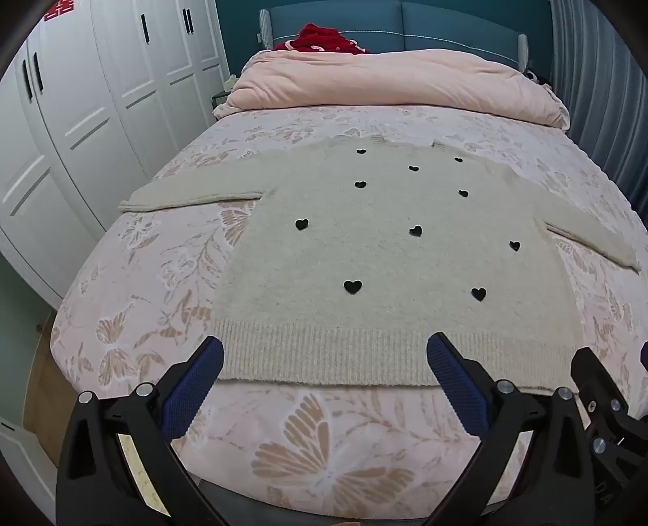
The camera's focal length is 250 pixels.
| beige knit sweater visible | true |
| folded pink duvet position in the image | (397, 81) |
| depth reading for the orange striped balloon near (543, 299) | orange striped balloon not visible |
| bed in view | true |
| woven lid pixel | no woven lid in view |
